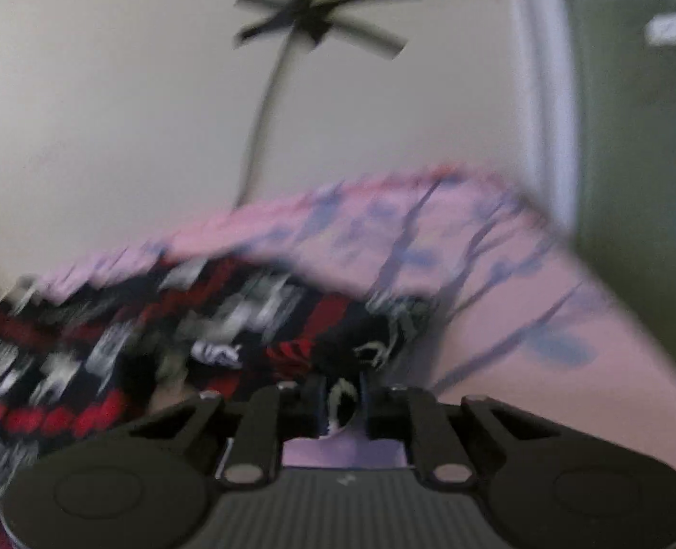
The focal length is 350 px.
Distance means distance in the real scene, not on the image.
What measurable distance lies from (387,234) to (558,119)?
237 millimetres

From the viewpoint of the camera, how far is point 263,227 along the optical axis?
442 mm

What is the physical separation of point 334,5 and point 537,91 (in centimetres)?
26.0

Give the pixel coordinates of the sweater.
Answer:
[224,328]

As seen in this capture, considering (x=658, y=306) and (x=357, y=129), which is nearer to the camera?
(x=658, y=306)

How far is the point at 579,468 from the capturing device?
0.05 meters

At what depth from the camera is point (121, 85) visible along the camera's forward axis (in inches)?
14.90

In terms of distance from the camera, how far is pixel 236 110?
40.6 centimetres

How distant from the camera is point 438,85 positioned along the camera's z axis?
381 mm

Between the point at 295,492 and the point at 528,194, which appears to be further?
the point at 528,194

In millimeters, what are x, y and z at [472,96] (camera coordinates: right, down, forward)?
(166, -224, 384)

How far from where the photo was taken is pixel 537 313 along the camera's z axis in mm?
208

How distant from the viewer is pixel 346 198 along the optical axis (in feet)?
1.45

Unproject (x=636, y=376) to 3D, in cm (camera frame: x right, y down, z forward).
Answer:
(16.7, 5.7, 14.2)

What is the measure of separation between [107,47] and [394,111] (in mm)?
414

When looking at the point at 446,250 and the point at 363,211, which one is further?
the point at 363,211

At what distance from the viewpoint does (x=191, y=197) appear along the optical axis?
470 millimetres

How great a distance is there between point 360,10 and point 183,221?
37.6 centimetres
